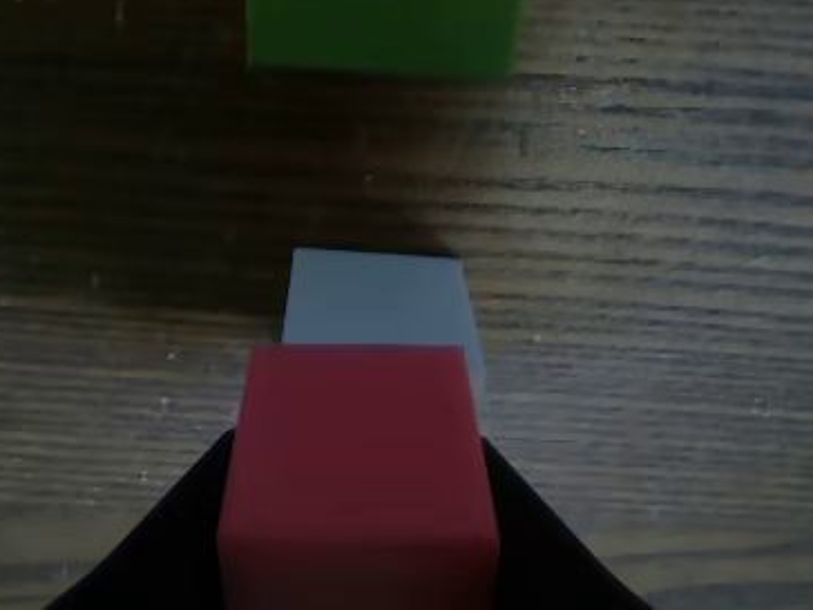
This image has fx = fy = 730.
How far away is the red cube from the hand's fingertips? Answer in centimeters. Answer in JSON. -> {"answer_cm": 3.0}
